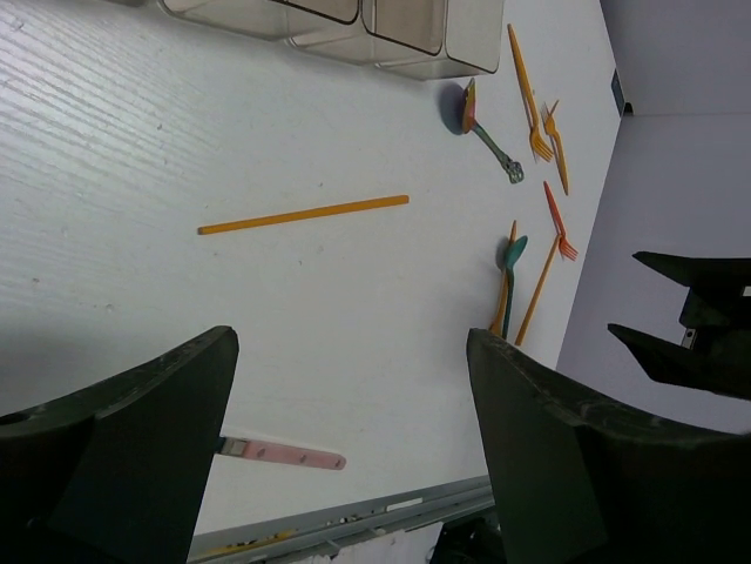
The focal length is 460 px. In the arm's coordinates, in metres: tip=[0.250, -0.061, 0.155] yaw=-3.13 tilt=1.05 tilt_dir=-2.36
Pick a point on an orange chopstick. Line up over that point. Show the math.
Orange chopstick: pixel (305, 214)
Spot straight below the gripper: (142, 279)
Gap right in the image: about 0.112 m
Gap up in the image: about 0.027 m
Image right, in the arm's axes = (cos(yaw), sin(yaw)) = (cos(-3.13), sin(-3.13)) = (-1.000, -0.012)
Image up, in the arm's axes = (-sin(yaw), cos(yaw)) = (0.012, -1.000)
Move = gap right * image right + gap up * image up = 0.112 * (-1.000, -0.012) + 0.027 * (0.012, -1.000) = (-0.112, -0.028) m
Goal = tip + move = (0.250, -0.061) + (-0.112, -0.028) = (0.138, -0.089) m
Length of the move = sqrt((-0.112)^2 + (-0.028)^2) = 0.115 m
Already lined up (within 0.02 m)? 0.115 >= 0.02, so no
